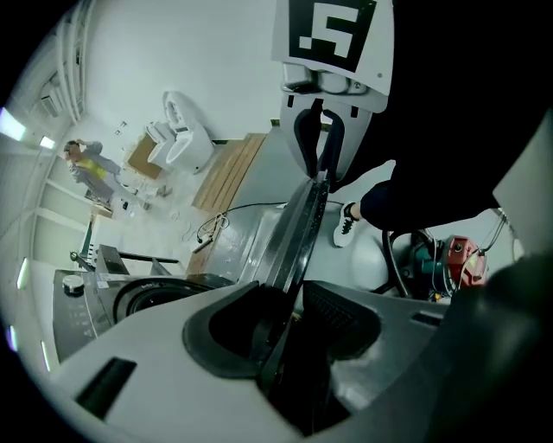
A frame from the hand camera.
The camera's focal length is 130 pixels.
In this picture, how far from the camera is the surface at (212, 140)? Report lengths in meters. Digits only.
1.643
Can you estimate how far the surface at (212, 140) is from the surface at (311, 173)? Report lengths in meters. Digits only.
2.098
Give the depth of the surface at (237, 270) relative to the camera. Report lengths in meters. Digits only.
0.800
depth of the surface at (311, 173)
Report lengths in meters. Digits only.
0.179
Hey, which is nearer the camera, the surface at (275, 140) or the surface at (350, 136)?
surface at (350, 136)
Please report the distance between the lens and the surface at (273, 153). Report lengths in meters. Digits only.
1.050
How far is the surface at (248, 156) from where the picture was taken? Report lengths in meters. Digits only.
1.241
